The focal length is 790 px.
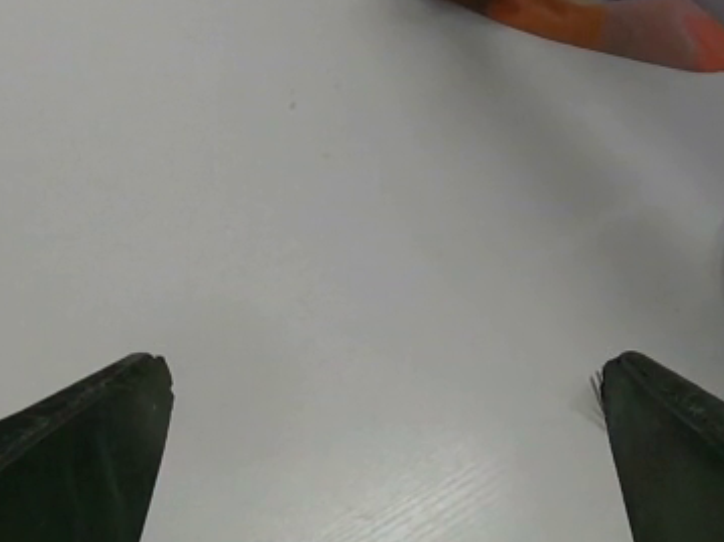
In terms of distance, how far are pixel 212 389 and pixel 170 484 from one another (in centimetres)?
5.5

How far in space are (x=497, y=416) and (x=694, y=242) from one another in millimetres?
239

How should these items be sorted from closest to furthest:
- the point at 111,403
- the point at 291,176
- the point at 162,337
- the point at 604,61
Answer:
the point at 111,403, the point at 162,337, the point at 291,176, the point at 604,61

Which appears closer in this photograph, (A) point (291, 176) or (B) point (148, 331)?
(B) point (148, 331)

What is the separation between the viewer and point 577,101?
647 millimetres

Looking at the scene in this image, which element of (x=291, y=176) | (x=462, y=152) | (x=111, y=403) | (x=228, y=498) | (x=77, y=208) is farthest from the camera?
(x=462, y=152)

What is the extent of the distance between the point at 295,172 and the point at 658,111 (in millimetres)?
341

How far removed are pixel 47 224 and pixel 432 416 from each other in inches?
9.52

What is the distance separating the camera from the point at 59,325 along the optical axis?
1.383 feet

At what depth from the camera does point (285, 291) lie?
46.8 cm

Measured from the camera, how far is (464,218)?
537 mm

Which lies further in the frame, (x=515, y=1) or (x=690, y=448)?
(x=515, y=1)

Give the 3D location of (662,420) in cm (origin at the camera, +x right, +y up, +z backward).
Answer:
(4.5, -2.2, -11.4)

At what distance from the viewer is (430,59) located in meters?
0.631

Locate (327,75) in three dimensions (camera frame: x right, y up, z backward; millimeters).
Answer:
(-25, 145, -589)

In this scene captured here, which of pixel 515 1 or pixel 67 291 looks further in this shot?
pixel 515 1

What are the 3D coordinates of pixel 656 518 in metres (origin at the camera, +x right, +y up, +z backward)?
(0.045, -0.038, -0.117)

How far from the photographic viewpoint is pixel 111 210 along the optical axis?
47.2cm

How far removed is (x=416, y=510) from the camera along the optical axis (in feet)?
1.338

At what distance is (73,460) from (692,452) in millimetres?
84

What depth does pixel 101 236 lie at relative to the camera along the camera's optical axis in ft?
1.508

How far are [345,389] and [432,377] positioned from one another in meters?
0.053

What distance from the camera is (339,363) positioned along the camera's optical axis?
448 millimetres
